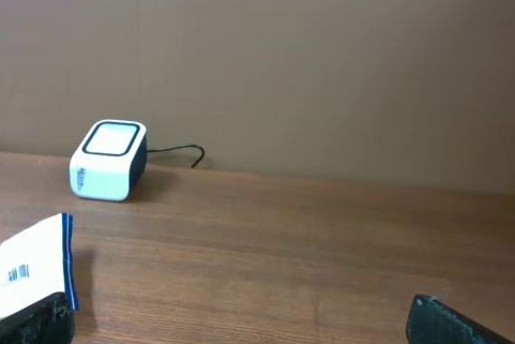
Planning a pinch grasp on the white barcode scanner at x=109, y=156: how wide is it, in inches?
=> ~4.2 inches.
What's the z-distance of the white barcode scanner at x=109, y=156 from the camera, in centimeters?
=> ~50.0 centimeters.
